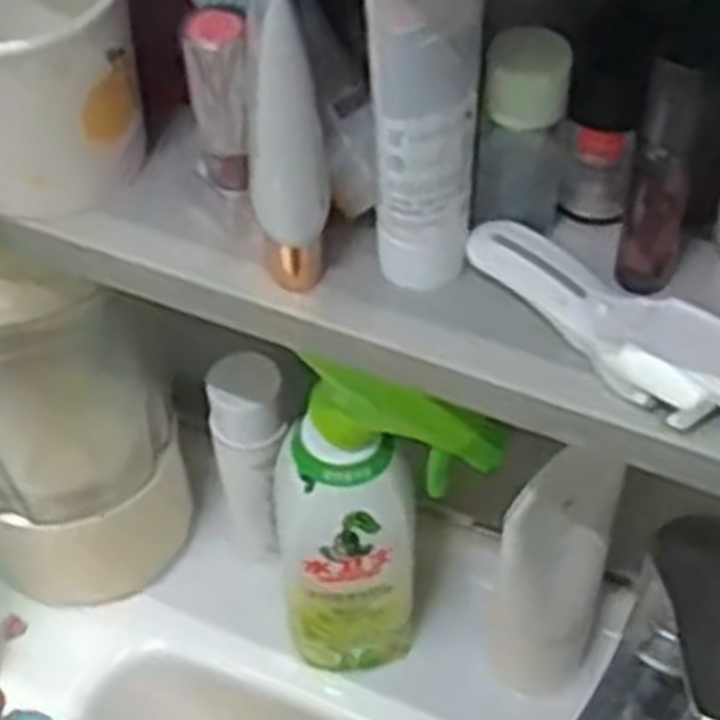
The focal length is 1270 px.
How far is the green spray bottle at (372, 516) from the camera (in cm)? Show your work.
Edge pixels: (409, 388), (328, 670)
Real span ≈ 13.7 cm
Span in the image = √((409 - 328)² + (670 - 388)²) = 293 px
Distance from the camera = focal length · real span / span in the image = 1270 · 13.7 / 293 = 59.4 cm
